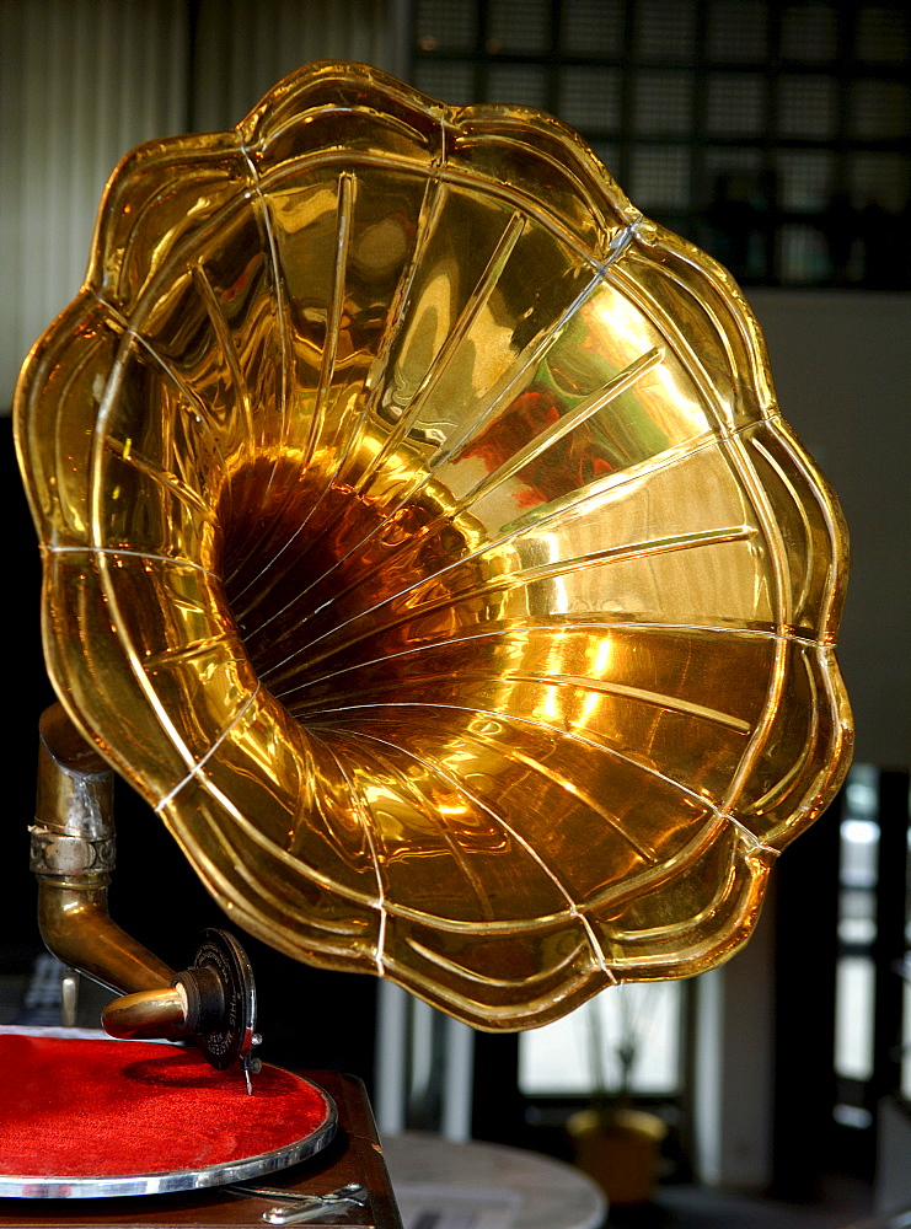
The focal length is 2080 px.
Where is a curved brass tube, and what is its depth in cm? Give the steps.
Position in the image: (82, 863)
Edges: (48, 708), (110, 988)
Size in the image = √((110 − 48)² + (988 − 708)²) = 287 px
True size ≈ 17.0 cm
Depth = focal length × true size / size in the image = 2080 × 17.0 / 287 = 123.2 cm
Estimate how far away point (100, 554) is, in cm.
112.5
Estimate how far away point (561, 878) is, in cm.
129.8
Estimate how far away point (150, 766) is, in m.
1.11
